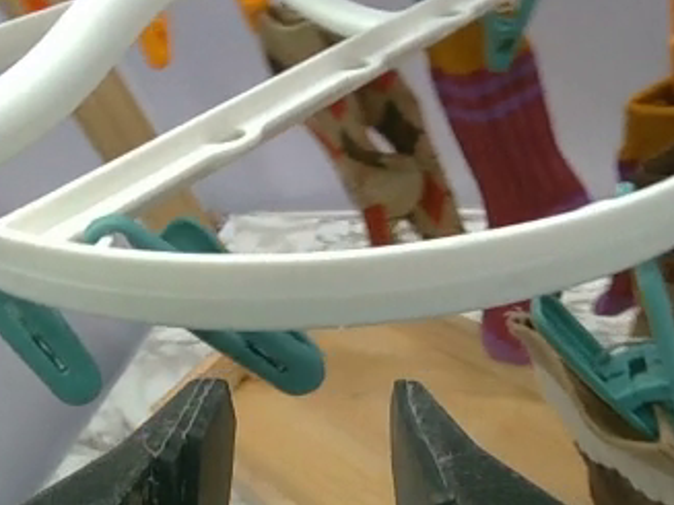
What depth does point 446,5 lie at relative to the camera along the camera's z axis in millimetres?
294

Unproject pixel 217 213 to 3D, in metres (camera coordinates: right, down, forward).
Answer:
(-0.160, -0.052, 1.088)

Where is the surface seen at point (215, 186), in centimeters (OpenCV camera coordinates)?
(-15.8, -8.5, 106.0)

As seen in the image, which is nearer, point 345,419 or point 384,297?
point 384,297

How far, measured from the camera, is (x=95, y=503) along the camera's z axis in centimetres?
8.6

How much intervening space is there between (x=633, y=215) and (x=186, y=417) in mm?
97

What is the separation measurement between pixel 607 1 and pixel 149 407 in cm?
58.5

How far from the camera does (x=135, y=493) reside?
0.09 metres

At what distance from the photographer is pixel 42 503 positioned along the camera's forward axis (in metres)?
0.09

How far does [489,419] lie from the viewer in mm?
686

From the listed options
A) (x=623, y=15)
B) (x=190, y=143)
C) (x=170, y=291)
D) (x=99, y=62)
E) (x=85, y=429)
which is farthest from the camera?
(x=85, y=429)

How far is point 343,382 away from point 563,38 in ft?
1.21

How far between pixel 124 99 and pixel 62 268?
0.49 meters

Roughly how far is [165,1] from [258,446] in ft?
1.74

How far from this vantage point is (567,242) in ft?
0.51

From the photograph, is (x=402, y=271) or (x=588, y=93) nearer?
(x=402, y=271)

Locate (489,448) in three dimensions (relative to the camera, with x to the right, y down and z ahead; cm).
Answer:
(12.7, 16.3, 66.6)

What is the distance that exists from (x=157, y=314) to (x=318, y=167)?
82.6 cm

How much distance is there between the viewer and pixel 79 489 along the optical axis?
9.2 centimetres

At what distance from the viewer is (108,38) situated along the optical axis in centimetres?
27.1

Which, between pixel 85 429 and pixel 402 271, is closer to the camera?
pixel 402 271

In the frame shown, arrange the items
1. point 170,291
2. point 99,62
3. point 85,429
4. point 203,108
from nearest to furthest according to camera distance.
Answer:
point 170,291 → point 99,62 → point 85,429 → point 203,108

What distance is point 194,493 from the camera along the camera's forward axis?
0.11 metres
